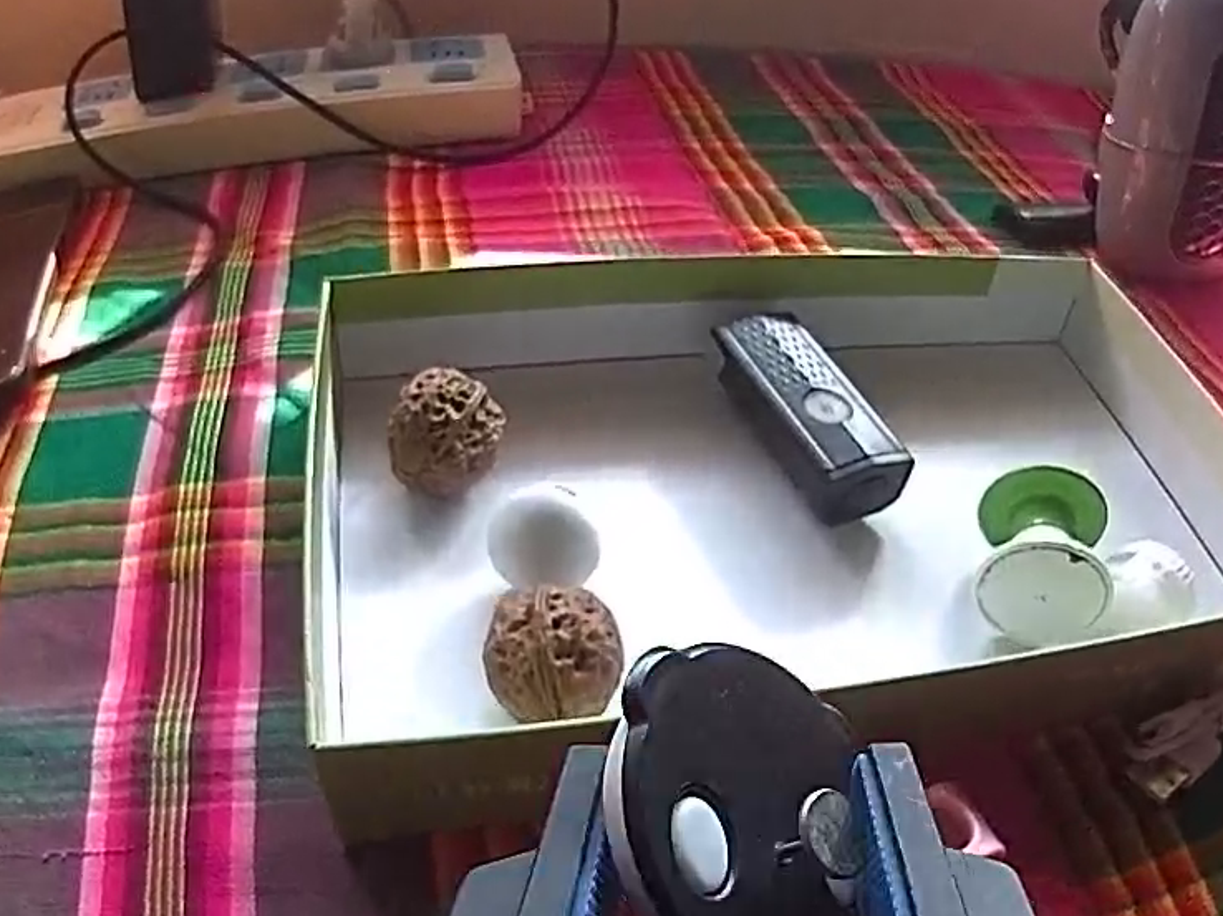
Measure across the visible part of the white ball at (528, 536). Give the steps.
Physical size ≈ 2.5 cm
Opposite edges: (484, 539), (596, 532)
Size in the image = √((596 - 484)² + (539 - 532)²) = 112 px
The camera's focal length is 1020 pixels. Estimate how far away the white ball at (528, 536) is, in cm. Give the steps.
Depth = focal length × physical size / size in the image = 1020 × 2.5 / 112 = 22.8 cm
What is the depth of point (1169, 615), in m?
0.226
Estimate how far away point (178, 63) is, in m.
0.356
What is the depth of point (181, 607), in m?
0.217
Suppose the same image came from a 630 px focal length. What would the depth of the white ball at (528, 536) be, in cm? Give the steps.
Depth = focal length × physical size / size in the image = 630 × 2.5 / 112 = 14.1 cm
